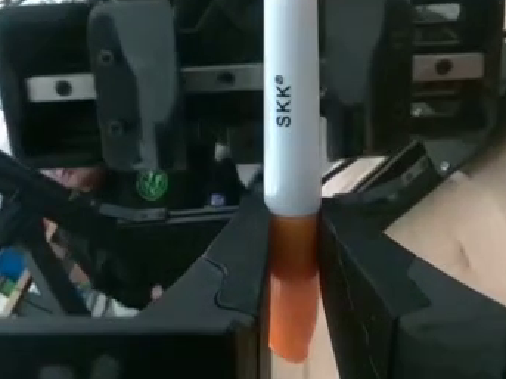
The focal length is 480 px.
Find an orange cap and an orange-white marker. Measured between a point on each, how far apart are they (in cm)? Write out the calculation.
Orange cap: pixel (295, 285), depth ≈ 9.7 cm
Orange-white marker: pixel (292, 49), depth ≈ 9.5 cm
Offset across the image ≈ 4.8 cm
Depth offset = 9.7 − 9.5 = 0.2 cm
Total distance = √(offset across the image² + depth offset²) = √(4.8² + 0.2²) = 4.8 cm
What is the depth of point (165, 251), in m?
0.55
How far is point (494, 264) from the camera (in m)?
0.38
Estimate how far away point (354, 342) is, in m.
0.08
